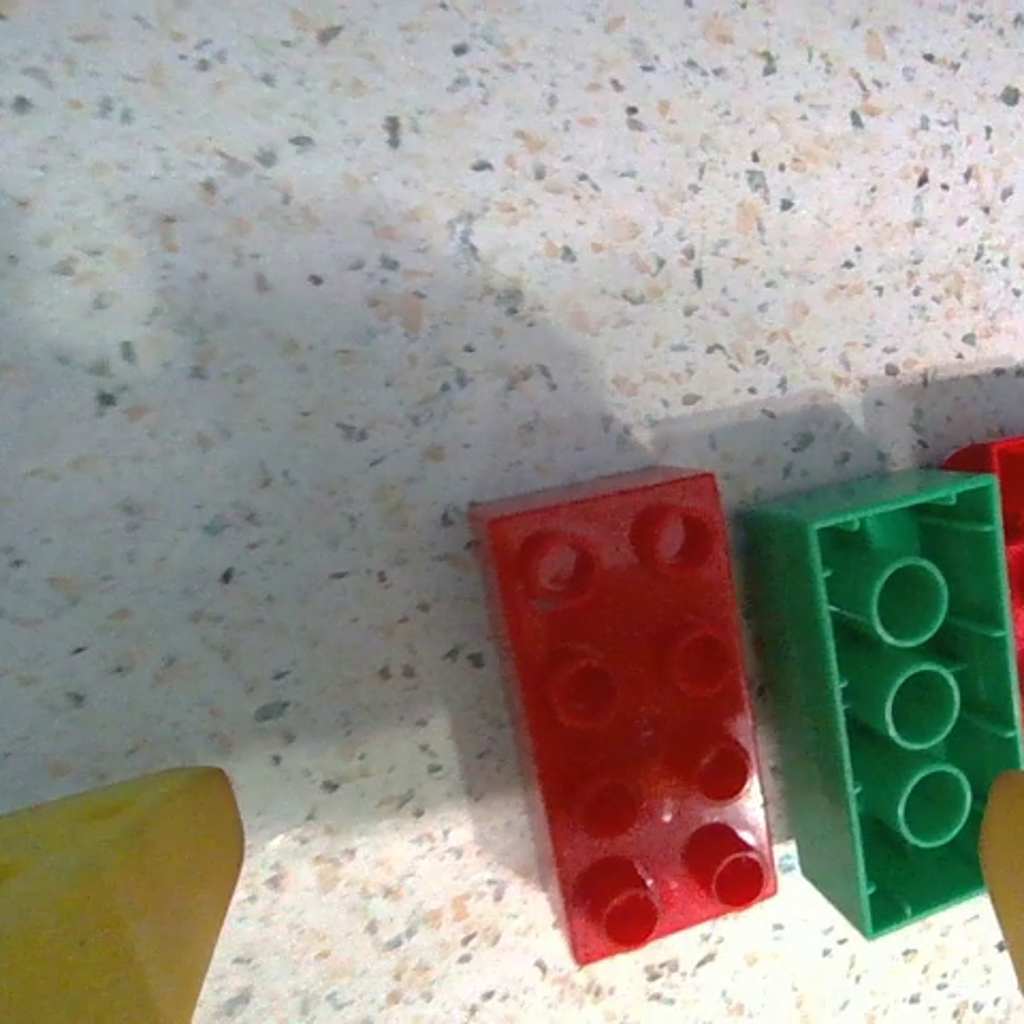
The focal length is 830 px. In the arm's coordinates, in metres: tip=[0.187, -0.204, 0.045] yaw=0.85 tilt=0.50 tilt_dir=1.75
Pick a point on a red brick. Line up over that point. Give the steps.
Red brick: pixel (628, 715)
Where the gripper would land: (564, 758)
Offset right in the image ~ 0.009 m
Offset up in the image ~ 0.005 m
Image right, in the arm's axes = (cos(yaw), sin(yaw)) = (cos(0.85), sin(0.85)) = (0.660, 0.751)
Image up, in the arm's axes = (-sin(yaw), cos(yaw)) = (-0.751, 0.660)
Move = offset right * image right + offset up * image up = 0.009 * (0.660, 0.751) + 0.005 * (-0.751, 0.660) = (0.002, 0.010) m
Goal = tip + move = (0.187, -0.204) + (0.002, 0.010) = (0.189, -0.194) m
Distance to move = sqrt(0.002**2 + 0.010**2) = 0.010 m
Lined up to begin with (within 0.02 m)? 0.010 < 0.02, so yes
